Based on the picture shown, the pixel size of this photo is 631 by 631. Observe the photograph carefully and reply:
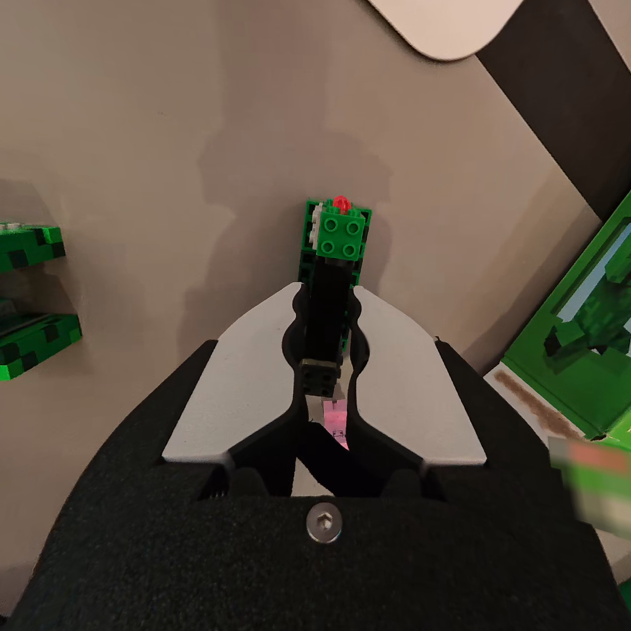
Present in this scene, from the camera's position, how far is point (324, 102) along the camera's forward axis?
149mm

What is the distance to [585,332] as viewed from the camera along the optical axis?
154 millimetres

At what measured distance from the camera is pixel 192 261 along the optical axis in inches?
7.02

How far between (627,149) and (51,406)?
1.252ft

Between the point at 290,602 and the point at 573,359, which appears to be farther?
the point at 573,359

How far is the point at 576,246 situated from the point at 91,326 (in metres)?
0.30

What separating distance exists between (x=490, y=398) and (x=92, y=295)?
0.685 feet

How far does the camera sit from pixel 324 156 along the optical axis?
0.519ft

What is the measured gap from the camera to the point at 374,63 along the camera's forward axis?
0.14 meters

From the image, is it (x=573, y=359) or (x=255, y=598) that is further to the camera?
(x=573, y=359)

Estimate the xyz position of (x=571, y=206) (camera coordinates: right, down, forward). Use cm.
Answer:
(14.7, -6.2, 16.8)

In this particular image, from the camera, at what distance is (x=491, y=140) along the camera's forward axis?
0.15 meters

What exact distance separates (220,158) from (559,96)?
0.17 m

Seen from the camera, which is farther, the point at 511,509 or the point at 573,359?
the point at 573,359

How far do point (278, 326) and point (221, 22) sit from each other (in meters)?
0.14

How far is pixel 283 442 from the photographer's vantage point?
2.76 inches

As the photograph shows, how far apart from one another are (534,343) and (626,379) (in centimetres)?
5.1

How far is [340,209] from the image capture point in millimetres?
131

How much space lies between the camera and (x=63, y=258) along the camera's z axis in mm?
177

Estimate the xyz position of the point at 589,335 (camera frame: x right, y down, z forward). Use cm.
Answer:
(14.2, 1.0, 15.3)

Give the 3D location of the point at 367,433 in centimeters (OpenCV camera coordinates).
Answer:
(1.2, 2.6, 6.9)
